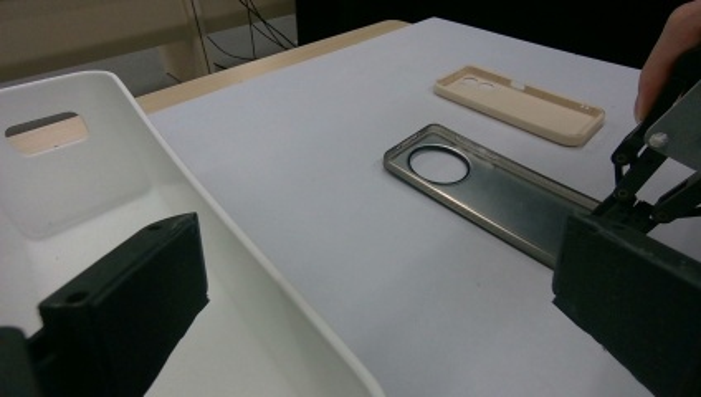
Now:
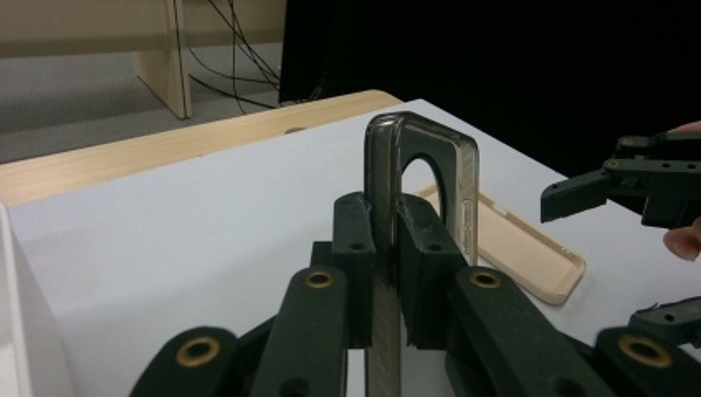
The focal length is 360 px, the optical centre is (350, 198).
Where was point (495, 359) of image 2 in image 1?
on the gripper
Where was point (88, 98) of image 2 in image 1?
hidden
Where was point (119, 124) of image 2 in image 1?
hidden
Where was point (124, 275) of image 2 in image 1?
[199, 159]
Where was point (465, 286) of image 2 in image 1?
on the gripper
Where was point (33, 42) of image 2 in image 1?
[76, 50]
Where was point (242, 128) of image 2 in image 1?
[271, 63]
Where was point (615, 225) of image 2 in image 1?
[634, 86]
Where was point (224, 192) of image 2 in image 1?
[265, 102]
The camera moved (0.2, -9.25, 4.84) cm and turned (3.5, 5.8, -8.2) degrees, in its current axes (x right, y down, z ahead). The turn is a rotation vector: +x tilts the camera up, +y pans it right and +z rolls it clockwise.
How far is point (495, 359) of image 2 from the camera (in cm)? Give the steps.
Match in image 1: it moves with the camera, so can't triangulate
Depth ≈ 5.3 cm
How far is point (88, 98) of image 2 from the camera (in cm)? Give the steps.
Match in image 1: hidden, so can't triangulate
Depth ≈ 166.7 cm
